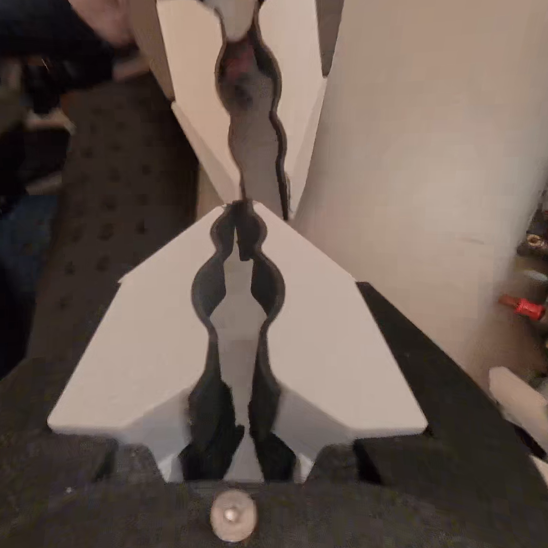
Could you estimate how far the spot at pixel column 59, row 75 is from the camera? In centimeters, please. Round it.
29 centimeters from the camera.
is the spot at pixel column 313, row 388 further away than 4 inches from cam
no
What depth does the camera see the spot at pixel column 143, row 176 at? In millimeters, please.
About 240 millimeters from the camera.
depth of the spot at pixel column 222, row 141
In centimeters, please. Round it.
Around 17 centimeters.
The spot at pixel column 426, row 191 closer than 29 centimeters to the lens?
yes
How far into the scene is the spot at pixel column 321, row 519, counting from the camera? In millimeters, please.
Approximately 52 millimeters.
